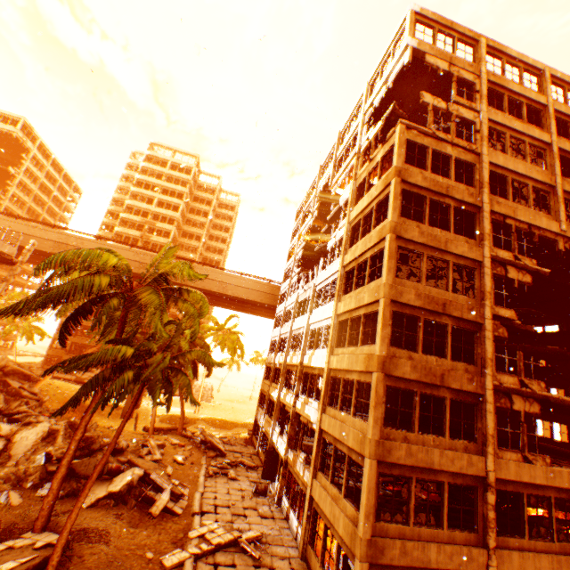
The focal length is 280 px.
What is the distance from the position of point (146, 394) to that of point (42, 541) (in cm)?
3810

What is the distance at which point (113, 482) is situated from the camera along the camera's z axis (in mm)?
14820

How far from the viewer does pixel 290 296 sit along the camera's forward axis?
102 feet

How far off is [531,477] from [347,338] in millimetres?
8870

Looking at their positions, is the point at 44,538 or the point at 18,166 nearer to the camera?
the point at 44,538

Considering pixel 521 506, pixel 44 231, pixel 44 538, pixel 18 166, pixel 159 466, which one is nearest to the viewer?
pixel 44 538

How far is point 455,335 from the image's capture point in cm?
1725

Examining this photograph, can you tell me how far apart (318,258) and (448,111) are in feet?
62.4

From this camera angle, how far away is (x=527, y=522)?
14.4m

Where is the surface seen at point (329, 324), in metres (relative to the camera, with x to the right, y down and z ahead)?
(2.73, 2.45, 17.62)

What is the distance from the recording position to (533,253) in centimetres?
2342

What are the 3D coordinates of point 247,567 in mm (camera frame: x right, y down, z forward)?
(-1578, 11790, 11883)

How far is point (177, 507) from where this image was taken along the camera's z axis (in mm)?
15266

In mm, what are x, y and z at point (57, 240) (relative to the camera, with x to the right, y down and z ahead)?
(-27895, -5514, 34938)

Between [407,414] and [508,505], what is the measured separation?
273 inches

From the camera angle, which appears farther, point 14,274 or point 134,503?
point 14,274

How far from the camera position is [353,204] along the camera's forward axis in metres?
18.6

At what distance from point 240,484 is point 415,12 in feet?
106

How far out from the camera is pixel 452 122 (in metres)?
15.5

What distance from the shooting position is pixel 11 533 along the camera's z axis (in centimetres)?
1115

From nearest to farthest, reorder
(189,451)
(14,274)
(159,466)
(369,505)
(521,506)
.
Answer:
(369,505) → (521,506) → (159,466) → (189,451) → (14,274)

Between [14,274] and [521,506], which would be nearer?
[521,506]

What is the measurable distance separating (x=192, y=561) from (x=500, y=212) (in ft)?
69.8
